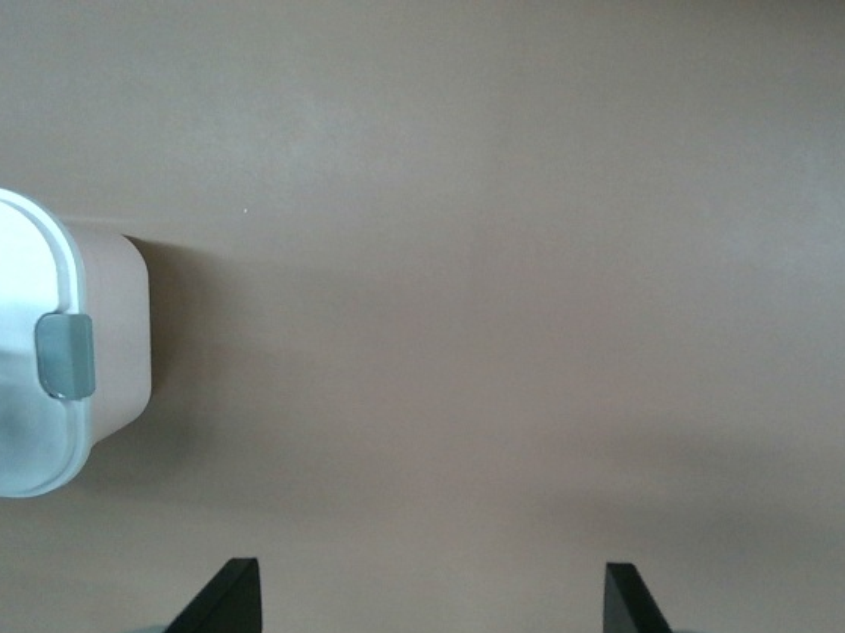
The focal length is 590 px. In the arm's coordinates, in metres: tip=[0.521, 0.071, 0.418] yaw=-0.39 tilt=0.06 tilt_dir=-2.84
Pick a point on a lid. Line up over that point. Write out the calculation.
Lid: at (41, 336)
Going straight down, the gripper lands at: (480, 361)
Offset right in the image ~ -0.315 m
Offset up in the image ~ 0.045 m
Image right, in the arm's axes = (cos(yaw), sin(yaw)) = (cos(-0.39), sin(-0.39)) = (0.925, -0.380)
Image up, in the arm's axes = (-sin(yaw), cos(yaw)) = (0.380, 0.925)
Move = offset right * image right + offset up * image up = -0.315 * (0.925, -0.380) + 0.045 * (0.380, 0.925) = (-0.274, 0.161) m
New position = tip + move = (0.521, 0.071) + (-0.274, 0.161) = (0.247, 0.232) m
Distance to move = sqrt((-0.274)**2 + 0.161**2) = 0.318 m
Lined up already (within 0.02 m)? 0.318 >= 0.02, so no
